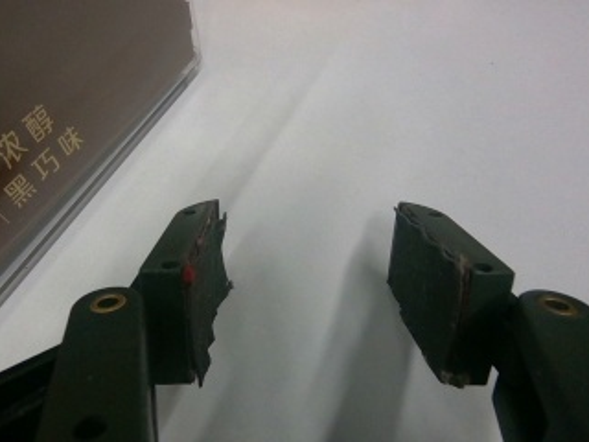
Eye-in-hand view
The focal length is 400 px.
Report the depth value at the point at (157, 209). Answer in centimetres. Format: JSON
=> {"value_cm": 11.8}
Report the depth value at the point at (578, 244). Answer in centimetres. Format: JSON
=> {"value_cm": 12.1}
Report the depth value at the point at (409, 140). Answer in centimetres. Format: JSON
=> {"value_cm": 13.7}
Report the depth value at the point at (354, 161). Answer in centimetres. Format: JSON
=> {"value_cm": 13.2}
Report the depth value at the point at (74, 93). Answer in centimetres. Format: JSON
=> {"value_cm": 9.5}
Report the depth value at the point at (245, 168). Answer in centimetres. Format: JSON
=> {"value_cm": 12.8}
